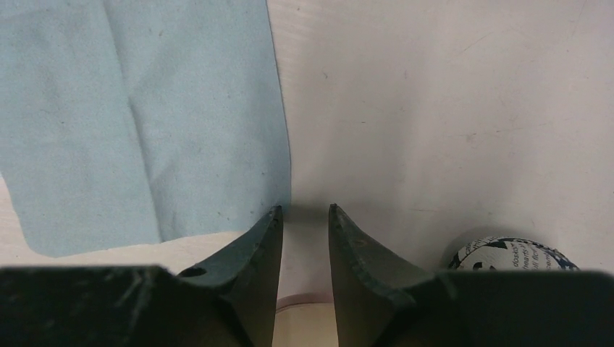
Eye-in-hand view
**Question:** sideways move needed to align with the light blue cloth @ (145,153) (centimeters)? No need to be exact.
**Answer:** left by 7 centimeters

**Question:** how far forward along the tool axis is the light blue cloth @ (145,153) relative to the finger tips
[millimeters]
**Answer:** about 19 millimeters

